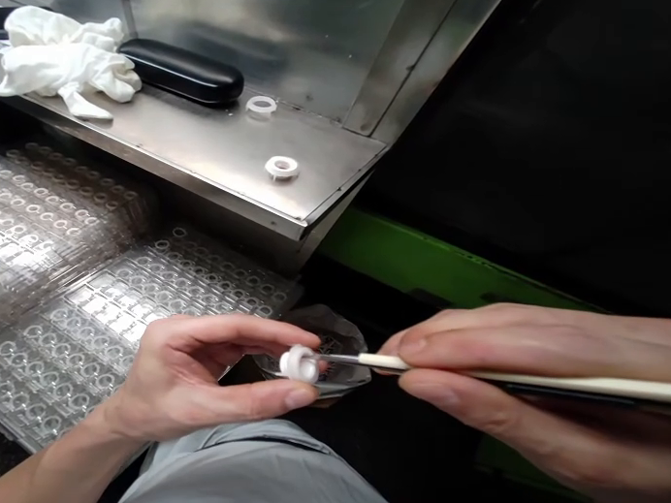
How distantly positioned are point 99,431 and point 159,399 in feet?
0.186

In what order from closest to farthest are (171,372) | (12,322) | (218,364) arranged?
1. (171,372)
2. (218,364)
3. (12,322)

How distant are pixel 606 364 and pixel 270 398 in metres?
0.107

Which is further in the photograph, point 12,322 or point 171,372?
point 12,322

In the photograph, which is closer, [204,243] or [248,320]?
[248,320]

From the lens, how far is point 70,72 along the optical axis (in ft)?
0.735

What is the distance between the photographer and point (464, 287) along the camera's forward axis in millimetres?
649

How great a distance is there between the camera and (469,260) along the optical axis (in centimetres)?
59.0

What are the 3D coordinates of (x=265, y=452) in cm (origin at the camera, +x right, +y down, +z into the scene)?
(-6.6, 26.9, 27.1)

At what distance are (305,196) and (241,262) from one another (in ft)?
1.220

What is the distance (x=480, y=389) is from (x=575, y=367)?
0.025m

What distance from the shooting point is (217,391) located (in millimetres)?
124

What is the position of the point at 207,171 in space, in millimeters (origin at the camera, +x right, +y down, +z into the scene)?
(-100, -84, 233)

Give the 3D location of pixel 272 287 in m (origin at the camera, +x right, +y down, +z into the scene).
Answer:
(-0.118, 0.090, 0.567)

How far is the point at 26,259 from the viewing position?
35.2 centimetres

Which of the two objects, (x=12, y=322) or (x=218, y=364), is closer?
(x=218, y=364)

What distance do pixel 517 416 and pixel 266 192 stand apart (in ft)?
0.694

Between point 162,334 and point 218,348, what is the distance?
0.052m

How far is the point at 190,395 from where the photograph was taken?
122mm

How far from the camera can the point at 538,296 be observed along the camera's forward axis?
1.996 ft

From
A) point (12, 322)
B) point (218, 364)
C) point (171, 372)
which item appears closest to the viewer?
point (171, 372)

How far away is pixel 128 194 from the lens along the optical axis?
1.588 ft

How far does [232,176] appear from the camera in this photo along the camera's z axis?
0.237m
